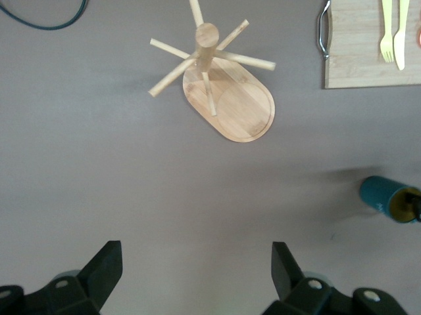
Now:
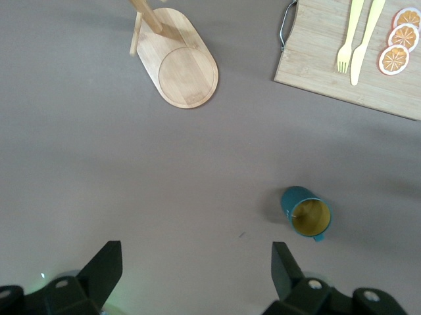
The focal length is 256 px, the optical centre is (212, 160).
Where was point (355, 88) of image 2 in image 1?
[403, 71]
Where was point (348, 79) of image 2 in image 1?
[395, 65]
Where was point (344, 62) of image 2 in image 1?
[388, 51]
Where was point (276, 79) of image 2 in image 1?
[328, 86]
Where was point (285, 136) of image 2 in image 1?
[349, 135]
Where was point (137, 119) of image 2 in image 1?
[206, 165]
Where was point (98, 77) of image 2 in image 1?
[156, 138]
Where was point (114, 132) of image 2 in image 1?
[188, 185]
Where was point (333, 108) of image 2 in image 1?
[385, 96]
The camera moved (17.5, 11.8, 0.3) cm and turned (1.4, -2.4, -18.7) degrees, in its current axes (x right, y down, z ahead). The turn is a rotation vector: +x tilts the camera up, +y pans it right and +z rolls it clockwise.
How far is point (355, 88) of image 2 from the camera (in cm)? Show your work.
In image 1: (403, 71)
Lens distortion: small
Corrected for the turn = (403, 71) rotated by (-1.4, 2.4, 18.7) degrees = (437, 144)
Shift in x = 437 - 355 = 82 px
Pixels from centre = 437 - 212 = 225 px
Depth = (focal length * move right - pixels from centre * move ahead) / shift = (256 * 17.5 - 225 * 0.3) / 82 = (4480 - 67.5) / 82 = 4412.5 / 82 = 53.8 cm
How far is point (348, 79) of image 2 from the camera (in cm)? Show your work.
In image 1: (395, 65)
Lens distortion: small
Corrected for the turn = (395, 65) rotated by (-1.4, 2.4, 18.7) degrees = (431, 136)
Shift in x = 431 - 348 = 83 px
Pixels from centre = 431 - 212 = 219 px
Depth = (focal length * move right - pixels from centre * move ahead) / shift = (256 * 17.5 - 219 * 0.3) / 83 = (4480 - 65.7) / 83 = 4414.3 / 83 = 53.2 cm
